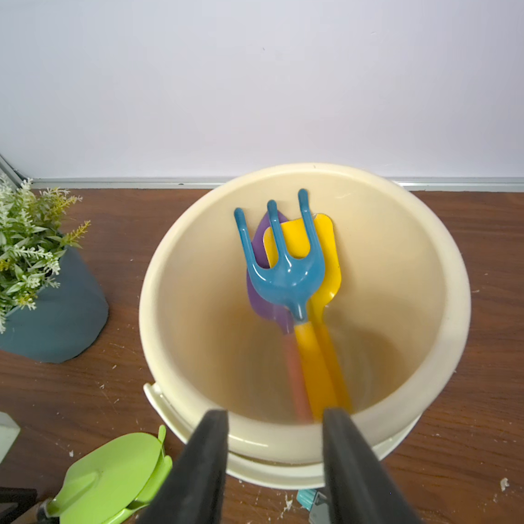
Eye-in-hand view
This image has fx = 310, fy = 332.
Is my hand over to the left of the blue fork at 287,283? Answer: yep
The blue fork at 287,283 doesn't move. Which way, right or left, does the cream bucket at 397,314 need to travel in the image to reach it? Answer: left
